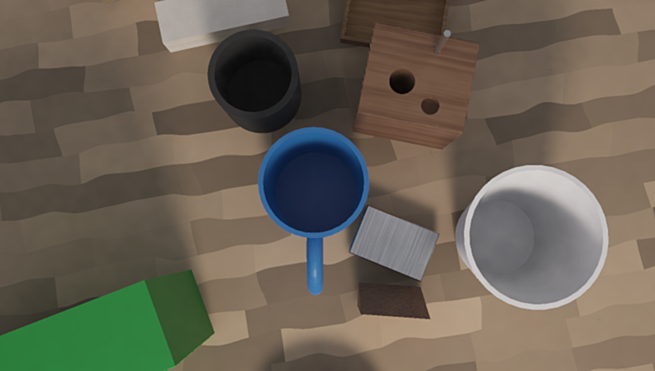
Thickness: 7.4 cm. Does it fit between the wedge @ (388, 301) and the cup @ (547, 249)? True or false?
False

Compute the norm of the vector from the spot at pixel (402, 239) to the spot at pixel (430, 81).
11.8 cm

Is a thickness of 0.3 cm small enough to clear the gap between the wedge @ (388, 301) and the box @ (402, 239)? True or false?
True

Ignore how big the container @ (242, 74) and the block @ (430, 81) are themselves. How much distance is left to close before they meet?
4.2 cm

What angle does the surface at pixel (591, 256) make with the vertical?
8 degrees

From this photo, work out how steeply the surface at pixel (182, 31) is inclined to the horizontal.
0 degrees

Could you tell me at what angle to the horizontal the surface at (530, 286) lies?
82 degrees

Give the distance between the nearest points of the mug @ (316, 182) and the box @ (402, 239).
0.5 cm

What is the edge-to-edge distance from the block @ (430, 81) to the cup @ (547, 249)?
3.5 cm

